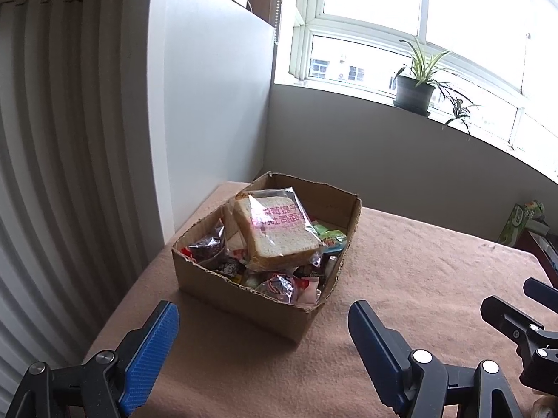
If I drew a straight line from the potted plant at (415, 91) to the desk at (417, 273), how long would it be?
68 cm or so.

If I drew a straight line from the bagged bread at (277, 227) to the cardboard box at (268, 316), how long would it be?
11 cm or so.

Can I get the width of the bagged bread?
That'd be about 8 cm.

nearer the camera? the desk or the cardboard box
Should be the cardboard box.

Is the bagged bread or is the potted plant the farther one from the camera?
It's the potted plant.

